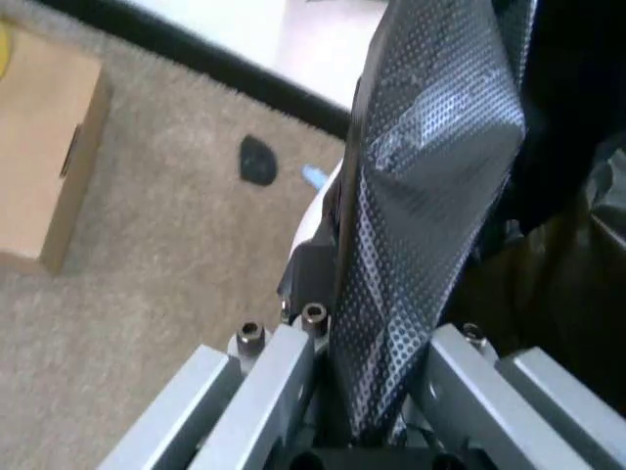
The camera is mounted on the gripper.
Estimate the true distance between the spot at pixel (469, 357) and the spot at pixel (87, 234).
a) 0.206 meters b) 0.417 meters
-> b) 0.417 meters
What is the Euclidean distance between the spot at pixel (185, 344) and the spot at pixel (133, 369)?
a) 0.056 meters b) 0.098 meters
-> a) 0.056 meters
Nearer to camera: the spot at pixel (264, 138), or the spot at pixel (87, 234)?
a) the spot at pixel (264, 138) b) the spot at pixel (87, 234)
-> b) the spot at pixel (87, 234)
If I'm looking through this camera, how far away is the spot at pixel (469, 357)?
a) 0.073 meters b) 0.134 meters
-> a) 0.073 meters
